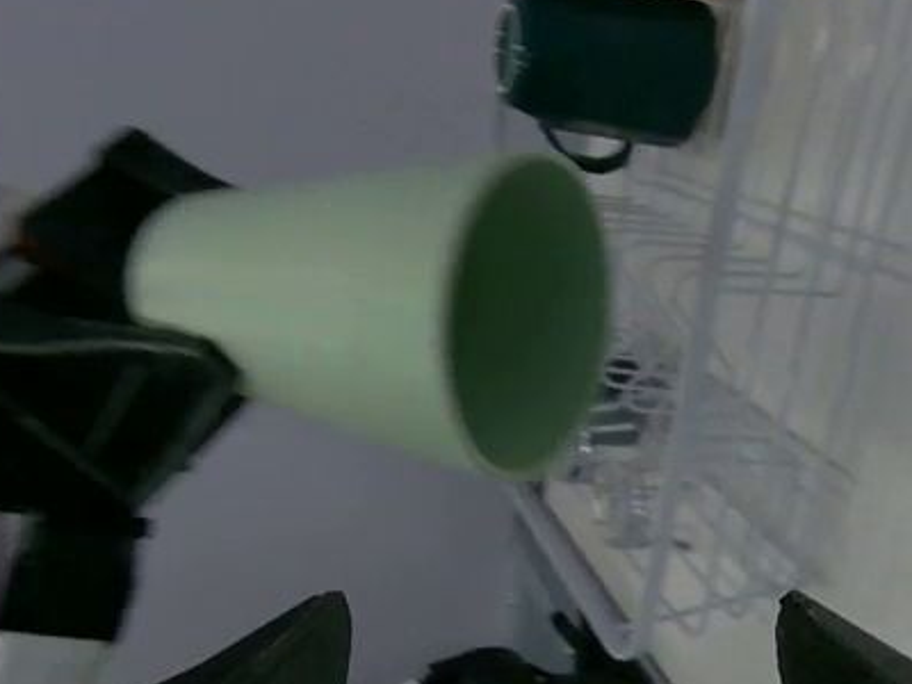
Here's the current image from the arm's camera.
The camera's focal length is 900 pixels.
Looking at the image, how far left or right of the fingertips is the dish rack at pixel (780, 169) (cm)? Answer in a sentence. To be in line with the dish rack at pixel (780, 169), the fingertips should slide 11.6 cm right.
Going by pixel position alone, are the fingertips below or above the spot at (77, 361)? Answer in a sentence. In the photo, the fingertips are below the spot at (77, 361).
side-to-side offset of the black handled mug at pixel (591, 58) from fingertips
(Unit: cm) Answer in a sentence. The left/right gap between the gripper fingers and the black handled mug at pixel (591, 58) measures 1.3 cm right.
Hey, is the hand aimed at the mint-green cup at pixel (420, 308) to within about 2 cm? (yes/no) No
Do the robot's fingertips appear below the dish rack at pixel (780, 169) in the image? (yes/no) Yes.
